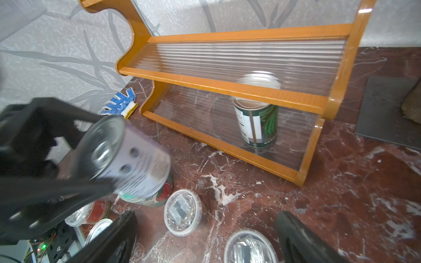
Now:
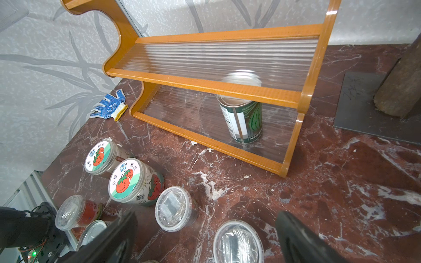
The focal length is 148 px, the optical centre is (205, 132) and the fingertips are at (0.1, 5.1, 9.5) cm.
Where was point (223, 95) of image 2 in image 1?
[240, 97]
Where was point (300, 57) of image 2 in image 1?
[322, 59]
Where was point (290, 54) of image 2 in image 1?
[311, 55]
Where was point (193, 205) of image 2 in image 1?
[203, 210]
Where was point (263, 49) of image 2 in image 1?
[278, 50]
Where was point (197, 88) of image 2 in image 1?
[211, 89]
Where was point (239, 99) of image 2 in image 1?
[256, 102]
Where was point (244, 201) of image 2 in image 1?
[256, 208]
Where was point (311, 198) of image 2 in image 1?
[329, 210]
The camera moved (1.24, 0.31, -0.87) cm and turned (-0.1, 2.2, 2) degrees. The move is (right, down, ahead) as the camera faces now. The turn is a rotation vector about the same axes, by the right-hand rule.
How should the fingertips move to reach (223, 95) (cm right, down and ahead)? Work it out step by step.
Match in image 1: (240, 97)
Lens distortion: small, but non-square pixels can throw off triangulation
Estimated depth ≈ 23.2 cm
Right of the camera ≈ 2.8 cm
Down from the camera ≈ -5.5 cm
Offset = (right, down, depth) - fingertips = (2.8, -5.5, 23.2) - (0.1, 5.1, 9.5) = (2.7, -10.6, 13.7) cm
Between the fingers? no
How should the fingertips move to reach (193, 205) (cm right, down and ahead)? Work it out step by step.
Match in image 1: (203, 210)
Lens distortion: small
Corrected for the turn = (203, 210) rotated by (0.1, -2.2, -2) degrees = (200, 210)
Parallax in x = 200 - 193 = 7 px, too small to triangulate
Estimated depth ≈ 29.3 cm
Right of the camera ≈ -2.3 cm
Down from the camera ≈ 13.5 cm
Offset = (right, down, depth) - fingertips = (-2.3, 13.5, 29.3) - (0.1, 5.1, 9.5) = (-2.4, 8.4, 19.8) cm
Between the fingers? no
